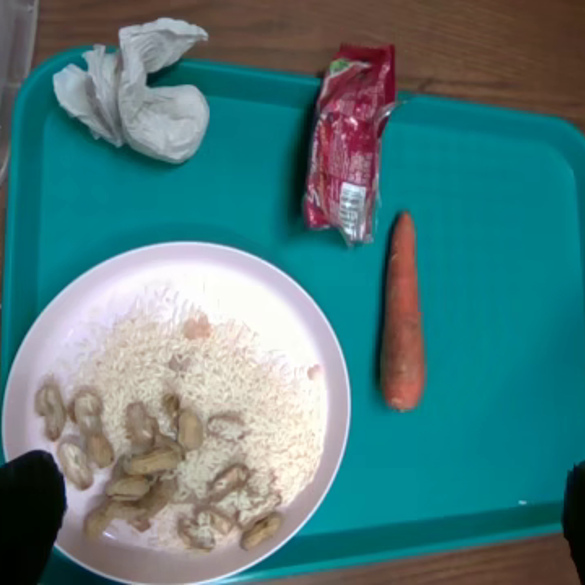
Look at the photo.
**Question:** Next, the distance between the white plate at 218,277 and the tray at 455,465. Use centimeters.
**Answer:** About 20.7 cm, straight-line.

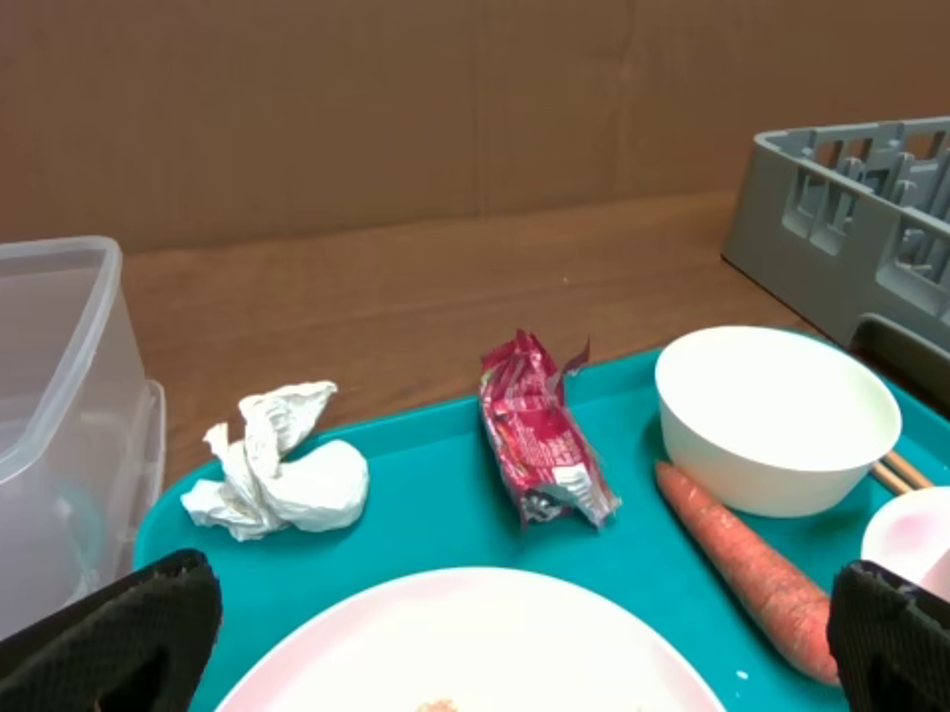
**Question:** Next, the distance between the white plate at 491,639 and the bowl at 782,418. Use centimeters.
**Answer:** About 20.2 cm, straight-line.

